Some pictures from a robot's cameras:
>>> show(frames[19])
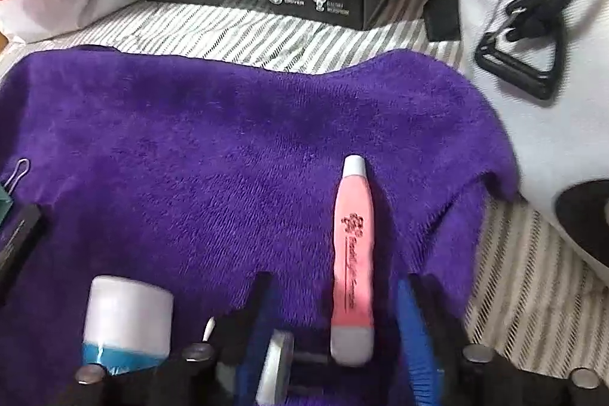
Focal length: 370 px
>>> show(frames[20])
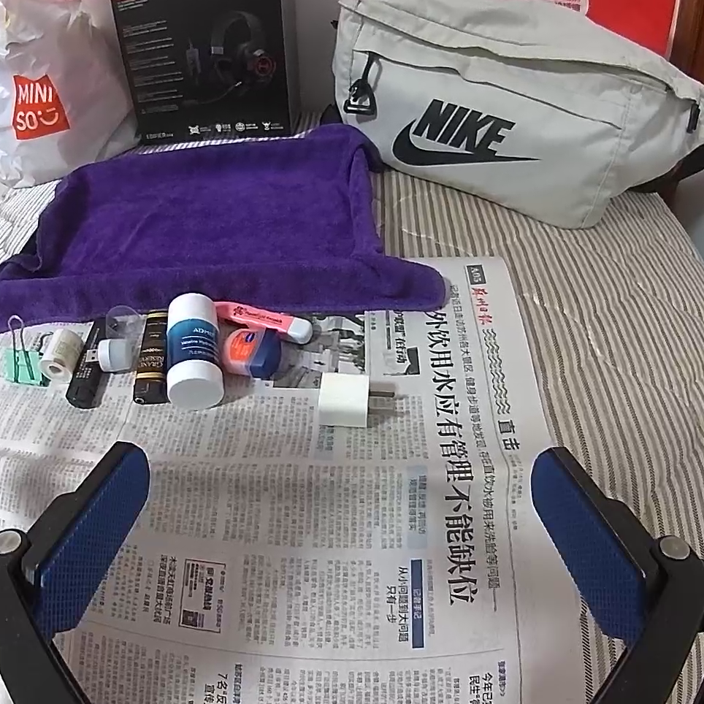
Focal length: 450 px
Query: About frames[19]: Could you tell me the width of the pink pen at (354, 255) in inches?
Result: Close to 0.6 inches.
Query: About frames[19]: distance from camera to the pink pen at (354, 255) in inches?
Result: Around 5.5 inches.
